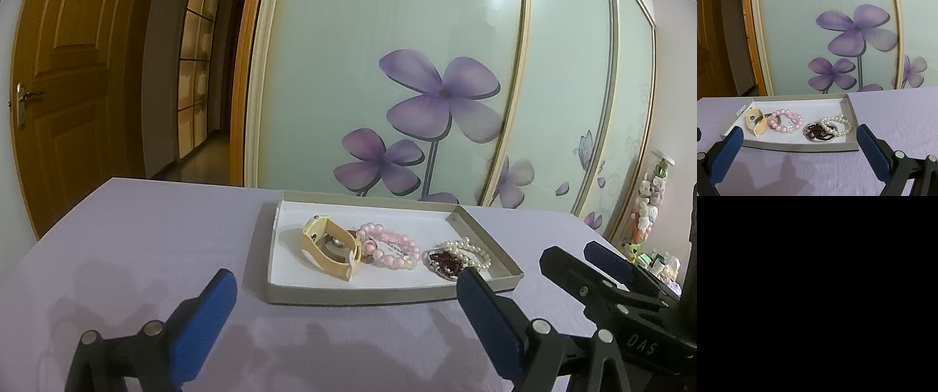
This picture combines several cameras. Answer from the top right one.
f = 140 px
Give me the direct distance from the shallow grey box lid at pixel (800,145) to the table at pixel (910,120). about 26.8 cm
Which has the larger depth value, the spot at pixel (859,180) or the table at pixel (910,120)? the table at pixel (910,120)
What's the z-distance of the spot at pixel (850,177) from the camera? about 18.3 cm
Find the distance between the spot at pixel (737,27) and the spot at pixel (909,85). about 252.2 cm
